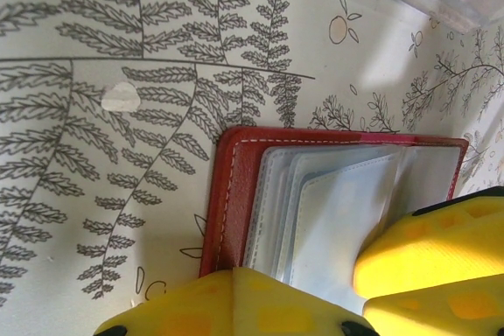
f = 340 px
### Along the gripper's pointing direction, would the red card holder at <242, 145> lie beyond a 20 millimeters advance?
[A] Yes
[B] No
B

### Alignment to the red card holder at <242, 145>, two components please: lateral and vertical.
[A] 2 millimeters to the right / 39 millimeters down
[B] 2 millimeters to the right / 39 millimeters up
B

